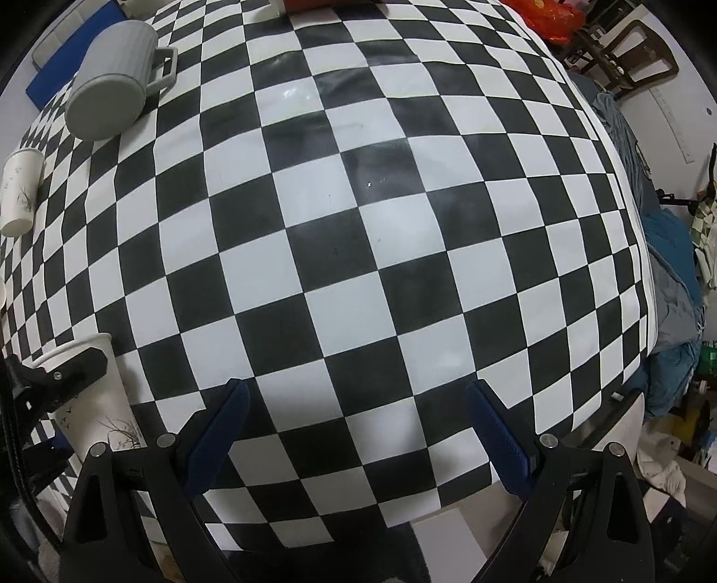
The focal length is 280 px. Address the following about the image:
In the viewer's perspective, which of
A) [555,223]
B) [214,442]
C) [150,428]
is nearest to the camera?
[214,442]

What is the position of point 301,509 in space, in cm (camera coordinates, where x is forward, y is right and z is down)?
(17.1, -4.4, 16.2)

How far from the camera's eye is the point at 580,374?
18.7 centimetres

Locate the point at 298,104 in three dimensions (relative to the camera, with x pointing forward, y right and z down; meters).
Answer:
(0.167, -0.044, -0.151)

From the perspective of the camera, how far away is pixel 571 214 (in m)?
0.185

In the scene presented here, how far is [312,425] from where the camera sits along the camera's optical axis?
0.563 ft

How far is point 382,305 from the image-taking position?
6.85 inches

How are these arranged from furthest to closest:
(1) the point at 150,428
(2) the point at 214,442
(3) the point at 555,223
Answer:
(3) the point at 555,223, (1) the point at 150,428, (2) the point at 214,442

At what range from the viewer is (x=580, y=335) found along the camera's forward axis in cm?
18.6

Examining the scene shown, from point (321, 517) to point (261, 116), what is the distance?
31.6 cm

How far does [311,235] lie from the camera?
0.170 m

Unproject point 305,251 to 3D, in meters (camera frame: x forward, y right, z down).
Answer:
(0.170, -0.032, -0.033)

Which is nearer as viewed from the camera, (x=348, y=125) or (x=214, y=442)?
(x=214, y=442)

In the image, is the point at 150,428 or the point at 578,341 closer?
the point at 150,428

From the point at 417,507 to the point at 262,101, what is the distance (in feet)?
1.140

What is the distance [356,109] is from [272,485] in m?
0.289

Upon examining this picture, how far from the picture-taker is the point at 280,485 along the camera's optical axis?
17.0 centimetres

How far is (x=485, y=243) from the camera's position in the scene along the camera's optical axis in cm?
17.9

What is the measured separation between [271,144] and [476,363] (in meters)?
0.212

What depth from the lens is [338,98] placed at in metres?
0.169

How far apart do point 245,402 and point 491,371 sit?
16.2cm

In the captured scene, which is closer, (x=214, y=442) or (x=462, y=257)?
(x=214, y=442)
